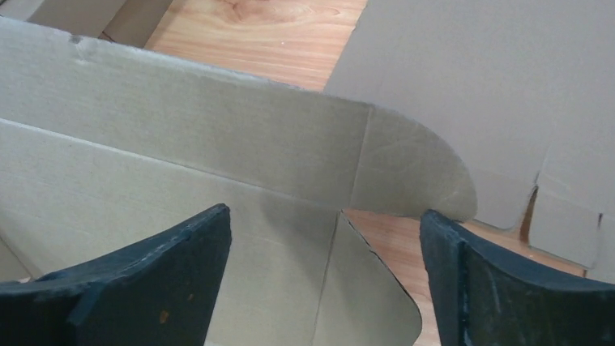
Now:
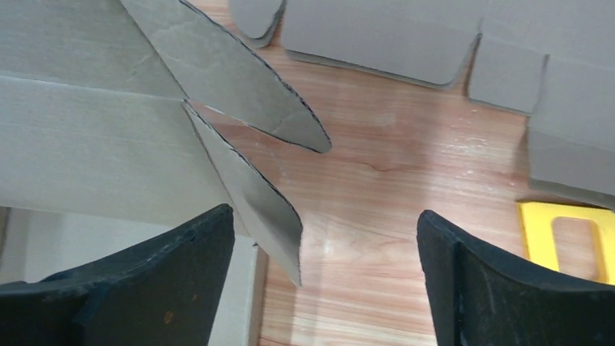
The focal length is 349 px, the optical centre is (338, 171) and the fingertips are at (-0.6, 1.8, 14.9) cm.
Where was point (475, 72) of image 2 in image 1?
[533, 221]
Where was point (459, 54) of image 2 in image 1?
[518, 202]
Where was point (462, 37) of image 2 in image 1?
[520, 187]
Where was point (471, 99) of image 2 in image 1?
[530, 246]
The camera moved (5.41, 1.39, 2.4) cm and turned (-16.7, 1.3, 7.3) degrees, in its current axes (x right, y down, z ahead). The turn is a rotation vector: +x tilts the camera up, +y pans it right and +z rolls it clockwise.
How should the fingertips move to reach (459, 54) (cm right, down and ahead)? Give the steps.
In image 1: (518, 202)
Lens distortion: small
With the camera's turn undone = (518, 202) rotated by (16.7, -1.3, -7.3) degrees = (509, 76)
Disparity in x = 509 − 459 = 50 px
Pixels from centre = 509 − 338 = 171 px
Depth = (focal length × move right − pixels from centre × move ahead) / disparity = (349 × 5.41 − 171 × 2.4) / 50 = (1888.09 − 410.4) / 50 = 1477.69 / 50 = 29.6 cm
Right of the camera = (x − centre x) × depth / focal length = (459 − 338) × 29.6 / 349 = 10.3 cm
Down from the camera = (y − centre y) × depth / focal length = (54 − 171) × 29.6 / 349 = -9.9 cm
From the fingertips = (right, down, depth) − fingertips = (10.3, -9.9, 29.6) − (-0.6, 1.8, 14.9) = (10.9, -11.7, 14.7) cm
Would closing now pinch that exact spot? no
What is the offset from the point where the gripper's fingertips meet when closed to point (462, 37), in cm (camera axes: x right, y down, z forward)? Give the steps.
In image 1: (520, 187)
Lens distortion: small
With the camera's turn undone = (520, 187) rotated by (16.7, -1.3, -7.3) degrees = (511, 60)
Disparity in x = 511 − 462 = 49 px
Pixels from centre = 511 − 338 = 173 px
Depth = (focal length × move right − pixels from centre × move ahead) / disparity = (349 × 5.41 − 173 × 2.4) / 49 = (1888.09 − 415.2) / 49 = 1472.89 / 49 = 30.1 cm
Right of the camera = (x − centre x) × depth / focal length = (462 − 338) × 30.1 / 349 = 10.7 cm
Down from the camera = (y − centre y) × depth / focal length = (37 − 171) × 30.1 / 349 = -11.6 cm
From the fingertips = (right, down, depth) − fingertips = (10.7, -11.6, 30.1) − (-0.6, 1.8, 14.9) = (11.3, -13.4, 15.2) cm
Would closing now pinch that exact spot? no
